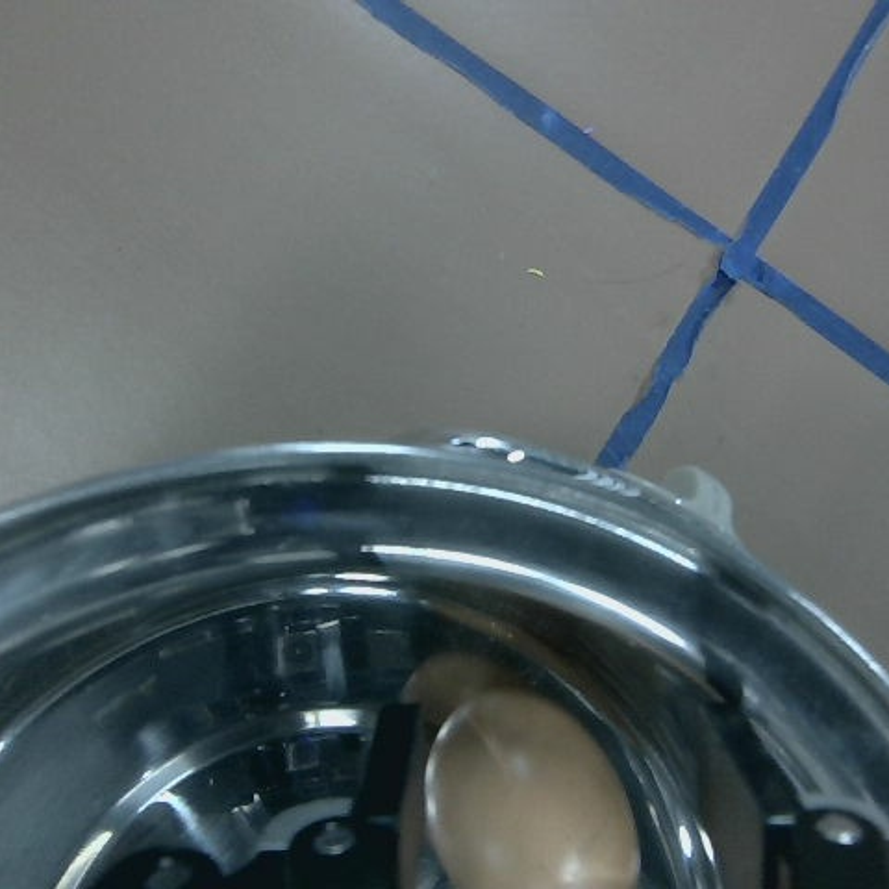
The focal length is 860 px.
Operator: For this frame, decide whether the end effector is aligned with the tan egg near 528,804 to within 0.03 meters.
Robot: Yep.
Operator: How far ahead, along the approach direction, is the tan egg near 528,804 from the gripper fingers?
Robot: About 0.3 inches.
